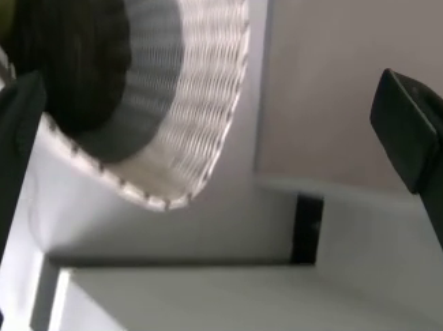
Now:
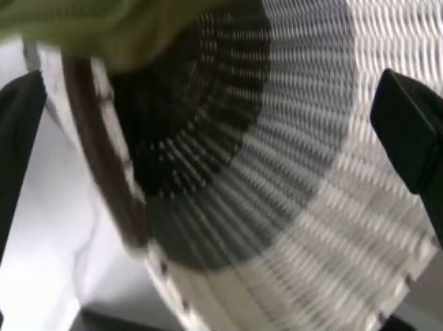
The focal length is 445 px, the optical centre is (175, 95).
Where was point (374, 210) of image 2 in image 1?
[207, 86]
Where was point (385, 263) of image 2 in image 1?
[216, 114]
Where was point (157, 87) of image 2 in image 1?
[53, 61]
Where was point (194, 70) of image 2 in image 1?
[78, 40]
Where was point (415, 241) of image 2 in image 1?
[229, 93]
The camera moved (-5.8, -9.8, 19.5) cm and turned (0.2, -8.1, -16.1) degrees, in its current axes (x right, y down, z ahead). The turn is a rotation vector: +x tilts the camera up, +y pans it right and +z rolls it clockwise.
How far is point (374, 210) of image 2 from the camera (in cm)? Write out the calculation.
In image 1: (207, 86)
Lens distortion: small
Corrected for the turn = (207, 86) rotated by (-0.2, 8.1, 16.1) degrees = (272, 106)
Disparity in y = 106 - 210 = -104 px
Pixels from centre = 106 - 95 = 11 px
Depth = (focal length × move down - pixels from centre × move ahead) / disparity = (445 × (-9.8) - 11 × 19.5) / (-104) = (-4361 - 214.5) / (-104) = -4575.5 / (-104) = 44.0 cm
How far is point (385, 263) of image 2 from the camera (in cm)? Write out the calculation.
In image 1: (216, 114)
Lens distortion: small
Corrected for the turn = (216, 114) rotated by (-0.2, 8.1, 16.1) degrees = (273, 136)
Disparity in y = 136 - 263 = -127 px
Pixels from centre = 136 - 95 = 41 px
Depth = (focal length × move down - pixels from centre × move ahead) / disparity = (445 × (-9.8) - 41 × 19.5) / (-127) = (-4361 - 799.5) / (-127) = -5160.5 / (-127) = 40.6 cm
